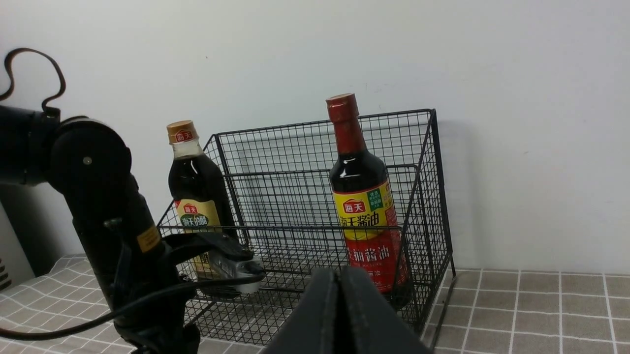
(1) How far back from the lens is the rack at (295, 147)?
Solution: Approximately 69.6 centimetres.
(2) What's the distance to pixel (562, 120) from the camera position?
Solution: It's 53.1 centimetres away.
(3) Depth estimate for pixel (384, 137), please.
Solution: Roughly 62.7 centimetres.
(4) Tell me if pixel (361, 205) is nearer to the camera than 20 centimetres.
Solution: Nope
